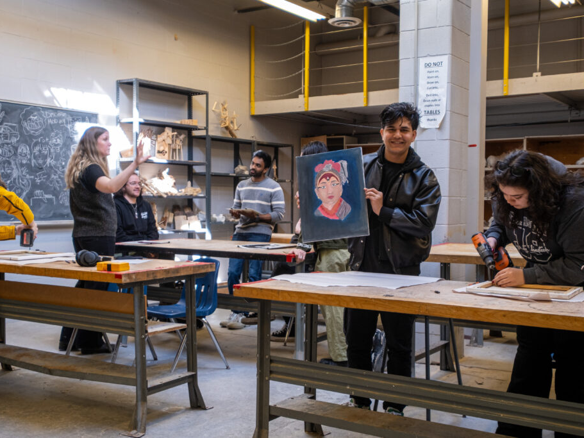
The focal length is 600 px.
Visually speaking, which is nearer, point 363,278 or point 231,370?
point 363,278

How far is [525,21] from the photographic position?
346 inches

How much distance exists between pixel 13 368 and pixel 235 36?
600 cm

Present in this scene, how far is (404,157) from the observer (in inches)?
114

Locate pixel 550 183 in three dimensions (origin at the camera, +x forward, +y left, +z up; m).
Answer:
(2.21, -0.95, 0.13)

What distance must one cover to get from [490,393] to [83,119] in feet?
18.0

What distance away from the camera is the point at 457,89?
15.2 ft

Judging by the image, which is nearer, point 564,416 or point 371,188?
point 564,416

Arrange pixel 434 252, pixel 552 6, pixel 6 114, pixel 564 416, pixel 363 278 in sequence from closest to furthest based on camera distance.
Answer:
pixel 564 416, pixel 363 278, pixel 434 252, pixel 6 114, pixel 552 6

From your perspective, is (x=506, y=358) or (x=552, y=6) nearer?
(x=506, y=358)

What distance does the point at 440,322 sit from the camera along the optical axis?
4061 mm

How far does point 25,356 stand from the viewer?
3.58 m

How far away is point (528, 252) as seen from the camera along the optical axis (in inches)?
95.8

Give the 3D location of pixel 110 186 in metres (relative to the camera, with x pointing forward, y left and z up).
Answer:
(3.85, 1.16, 0.21)

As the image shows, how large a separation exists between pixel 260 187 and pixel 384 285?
10.7 ft

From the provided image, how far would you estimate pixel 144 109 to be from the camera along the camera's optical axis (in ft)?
24.2

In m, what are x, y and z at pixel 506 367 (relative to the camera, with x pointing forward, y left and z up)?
(4.38, -1.55, -1.07)

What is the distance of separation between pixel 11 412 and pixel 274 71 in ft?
24.0

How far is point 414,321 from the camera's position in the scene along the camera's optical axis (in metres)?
2.92

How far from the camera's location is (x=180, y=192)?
7467mm

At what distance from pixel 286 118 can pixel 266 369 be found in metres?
7.74

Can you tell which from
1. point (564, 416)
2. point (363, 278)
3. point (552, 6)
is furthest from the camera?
point (552, 6)

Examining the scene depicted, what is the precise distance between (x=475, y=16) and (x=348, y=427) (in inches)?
146
